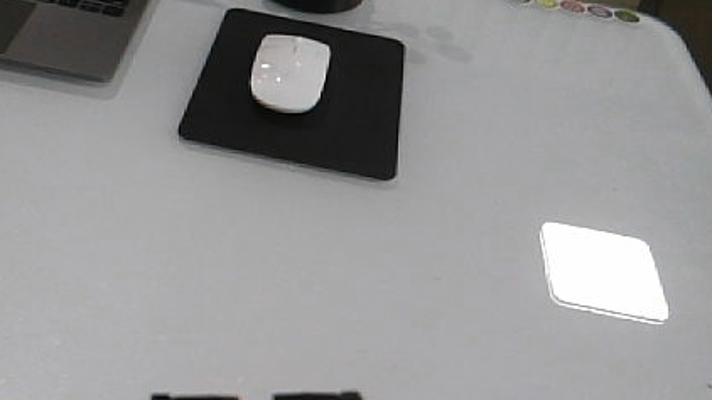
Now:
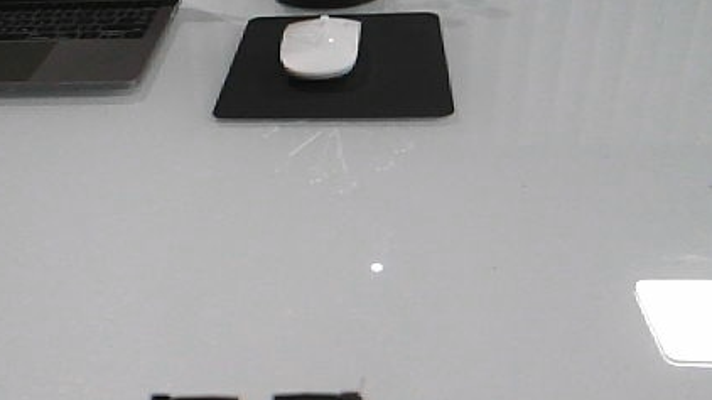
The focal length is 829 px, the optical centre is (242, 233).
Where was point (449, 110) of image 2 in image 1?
[392, 174]
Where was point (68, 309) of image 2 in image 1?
[22, 347]
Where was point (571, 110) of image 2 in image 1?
[496, 195]
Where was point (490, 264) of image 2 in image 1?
[390, 361]
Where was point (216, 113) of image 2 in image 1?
[181, 132]
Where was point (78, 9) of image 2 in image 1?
out of view
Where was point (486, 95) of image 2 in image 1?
[427, 160]
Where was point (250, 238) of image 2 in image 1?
[192, 294]
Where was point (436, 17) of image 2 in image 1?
[402, 48]
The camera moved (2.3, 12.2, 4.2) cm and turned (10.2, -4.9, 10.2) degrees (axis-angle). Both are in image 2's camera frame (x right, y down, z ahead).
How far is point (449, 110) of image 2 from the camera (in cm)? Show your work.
Match in image 1: (392, 174)
Lens distortion: small
Without the rotation = (392, 174) rotated by (-10.2, 4.9, -10.2) degrees = (466, 289)
Shift in y = 289 - 110 = 179 px
Pixels from centre = 289 - 233 = 56 px
Depth = (focal length * move down - pixels from centre * move ahead) / shift = (829 * 12.2 - 56 * 4.2) / 179 = (10113.8 - 235.2) / 179 = 9878.6 / 179 = 55.2 cm
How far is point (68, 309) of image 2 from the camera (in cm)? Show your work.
Match in image 1: (22, 347)
Lens distortion: small
Without the rotation = (22, 347) rotated by (-10.2, 4.9, -10.2) degrees = (126, 531)
Shift in y = 531 - 309 = 222 px
Pixels from centre = 531 - 233 = 298 px
Depth = (focal length * move down - pixels from centre * move ahead) / shift = (829 * 12.2 - 298 * 4.2) / 222 = (10113.8 - 1251.6) / 222 = 8862.2 / 222 = 39.9 cm
